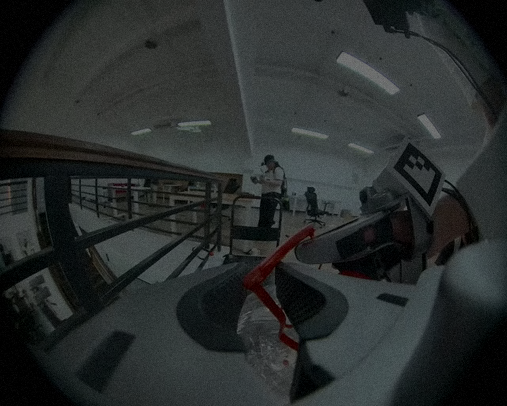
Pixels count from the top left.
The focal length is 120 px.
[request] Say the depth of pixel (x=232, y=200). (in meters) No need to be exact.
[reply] 1.6 metres.
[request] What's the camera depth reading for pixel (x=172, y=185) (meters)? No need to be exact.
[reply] 4.6 metres.
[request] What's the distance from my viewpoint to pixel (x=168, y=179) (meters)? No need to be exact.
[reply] 0.5 metres.
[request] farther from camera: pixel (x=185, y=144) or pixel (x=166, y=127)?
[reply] Pixel (x=185, y=144).
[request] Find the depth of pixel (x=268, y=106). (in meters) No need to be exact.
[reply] 3.1 metres.
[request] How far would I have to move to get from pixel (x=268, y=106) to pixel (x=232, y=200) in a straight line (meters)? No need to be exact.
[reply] 3.4 metres.
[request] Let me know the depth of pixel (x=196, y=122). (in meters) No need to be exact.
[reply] 3.2 metres.
